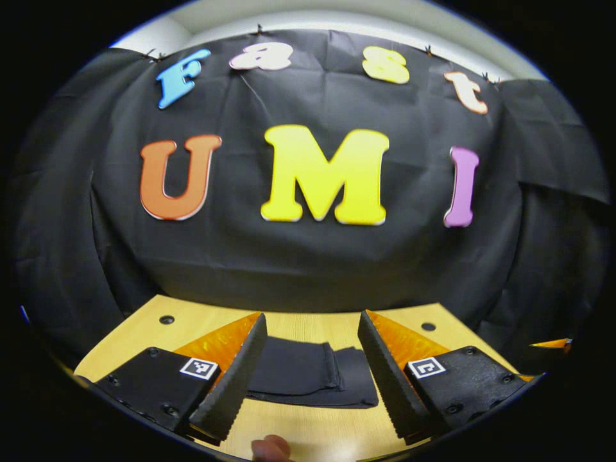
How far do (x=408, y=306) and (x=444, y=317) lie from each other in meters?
0.158

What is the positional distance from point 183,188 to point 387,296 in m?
0.724

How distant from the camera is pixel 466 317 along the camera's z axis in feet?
2.075

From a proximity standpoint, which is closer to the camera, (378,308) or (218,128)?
(218,128)

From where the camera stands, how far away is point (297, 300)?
22.90 inches

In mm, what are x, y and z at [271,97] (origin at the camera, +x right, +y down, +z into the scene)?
(-107, -426, 459)

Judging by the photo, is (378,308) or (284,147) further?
(378,308)

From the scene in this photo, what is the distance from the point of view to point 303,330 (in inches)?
21.47

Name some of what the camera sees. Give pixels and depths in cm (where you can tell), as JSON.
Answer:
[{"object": "wooden table", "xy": [317, 430]}, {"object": "dark jeans", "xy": [312, 373]}, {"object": "black cloth wall", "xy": [317, 269], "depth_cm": 54.8}]

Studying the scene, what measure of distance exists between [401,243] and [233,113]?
2.128 ft

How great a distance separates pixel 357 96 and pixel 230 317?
0.855m

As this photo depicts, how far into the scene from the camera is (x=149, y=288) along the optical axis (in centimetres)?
57.0

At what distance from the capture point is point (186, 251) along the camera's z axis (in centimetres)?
52.5

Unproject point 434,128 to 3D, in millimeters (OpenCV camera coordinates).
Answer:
(391, -370, 481)

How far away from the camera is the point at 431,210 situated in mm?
518

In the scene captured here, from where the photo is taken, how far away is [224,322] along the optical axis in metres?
0.543

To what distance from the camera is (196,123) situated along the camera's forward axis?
488 millimetres
